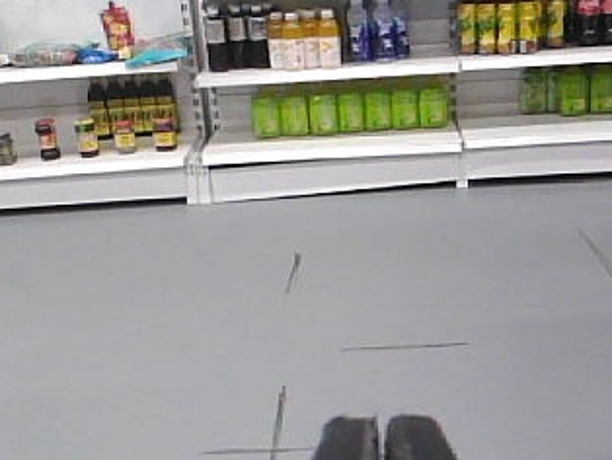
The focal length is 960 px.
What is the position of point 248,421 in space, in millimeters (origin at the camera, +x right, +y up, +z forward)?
(-114, -382, 1927)

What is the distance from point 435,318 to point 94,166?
1477 mm

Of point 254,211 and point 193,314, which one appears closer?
point 193,314

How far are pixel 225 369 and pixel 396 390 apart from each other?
400 millimetres

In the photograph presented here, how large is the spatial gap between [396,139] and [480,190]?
1.119ft

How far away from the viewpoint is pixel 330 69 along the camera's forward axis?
125.25 inches

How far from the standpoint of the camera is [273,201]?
3240 mm

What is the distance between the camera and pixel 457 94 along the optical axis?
3.49 meters

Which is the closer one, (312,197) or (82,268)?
(82,268)

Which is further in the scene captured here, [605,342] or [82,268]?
[82,268]

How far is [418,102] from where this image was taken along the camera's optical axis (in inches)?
131.04

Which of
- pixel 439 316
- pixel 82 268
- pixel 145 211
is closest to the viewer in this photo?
pixel 439 316

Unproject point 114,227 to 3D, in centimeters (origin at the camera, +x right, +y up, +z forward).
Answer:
(-60.9, 0.9, 313.7)

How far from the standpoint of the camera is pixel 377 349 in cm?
217.2

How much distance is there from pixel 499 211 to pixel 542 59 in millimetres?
557

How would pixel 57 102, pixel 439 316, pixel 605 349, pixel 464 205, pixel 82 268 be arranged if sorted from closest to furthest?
pixel 605 349, pixel 439 316, pixel 82 268, pixel 464 205, pixel 57 102

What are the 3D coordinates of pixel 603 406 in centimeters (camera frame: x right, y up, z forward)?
(58.4, -34.8, 186.2)

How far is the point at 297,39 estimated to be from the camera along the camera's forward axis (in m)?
3.16

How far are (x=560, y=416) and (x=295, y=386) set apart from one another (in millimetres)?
555

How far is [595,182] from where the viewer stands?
3.17 metres

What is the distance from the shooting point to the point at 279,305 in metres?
2.45

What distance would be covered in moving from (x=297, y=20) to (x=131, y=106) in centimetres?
69.4

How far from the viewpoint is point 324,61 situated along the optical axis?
125.28 inches
